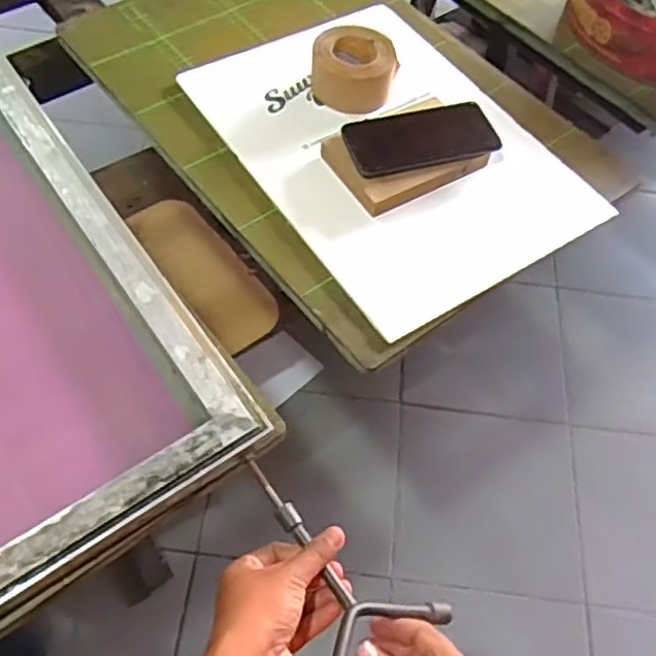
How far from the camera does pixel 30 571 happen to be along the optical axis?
476 millimetres

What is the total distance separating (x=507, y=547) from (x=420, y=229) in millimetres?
979

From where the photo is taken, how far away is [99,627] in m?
1.286

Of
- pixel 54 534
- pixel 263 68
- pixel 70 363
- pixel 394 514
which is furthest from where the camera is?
pixel 394 514

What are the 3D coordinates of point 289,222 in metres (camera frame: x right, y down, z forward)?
(-0.039, -0.106, 0.682)

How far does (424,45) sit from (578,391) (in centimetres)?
107.9

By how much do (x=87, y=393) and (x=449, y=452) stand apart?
107.4cm

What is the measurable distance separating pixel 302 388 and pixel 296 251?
0.947m

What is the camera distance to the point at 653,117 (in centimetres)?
81.8

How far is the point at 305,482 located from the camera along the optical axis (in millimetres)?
1550

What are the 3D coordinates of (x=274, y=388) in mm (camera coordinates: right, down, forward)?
(-124, 140, 1586)

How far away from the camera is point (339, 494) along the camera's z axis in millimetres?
1524

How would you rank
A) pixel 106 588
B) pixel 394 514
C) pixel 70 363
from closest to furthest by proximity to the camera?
pixel 70 363 → pixel 106 588 → pixel 394 514

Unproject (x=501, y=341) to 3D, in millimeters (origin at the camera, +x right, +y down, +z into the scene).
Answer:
(437, 35, 1713)

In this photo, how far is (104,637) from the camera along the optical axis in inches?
50.37

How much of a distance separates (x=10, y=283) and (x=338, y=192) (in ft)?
1.068

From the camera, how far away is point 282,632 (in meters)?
0.439

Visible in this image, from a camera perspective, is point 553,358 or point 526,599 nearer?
point 526,599

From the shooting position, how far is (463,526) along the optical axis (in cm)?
145.7

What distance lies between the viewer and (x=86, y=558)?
1.623 ft

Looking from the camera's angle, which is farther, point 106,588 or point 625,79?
point 106,588

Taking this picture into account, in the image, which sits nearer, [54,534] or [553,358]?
[54,534]

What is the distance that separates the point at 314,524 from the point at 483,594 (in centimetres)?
37.9
